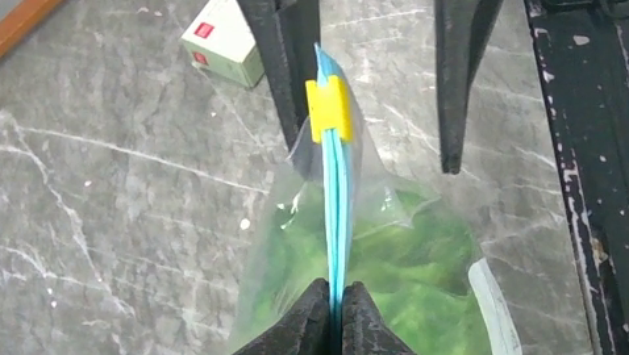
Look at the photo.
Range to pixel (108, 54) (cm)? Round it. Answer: Looks like 50 cm.
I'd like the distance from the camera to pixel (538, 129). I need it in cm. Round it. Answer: I'd estimate 40 cm.
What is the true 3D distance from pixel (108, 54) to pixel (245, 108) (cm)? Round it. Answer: I'd say 14 cm.
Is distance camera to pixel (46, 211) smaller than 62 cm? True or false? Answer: true
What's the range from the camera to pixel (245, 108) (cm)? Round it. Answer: Estimated at 45 cm.
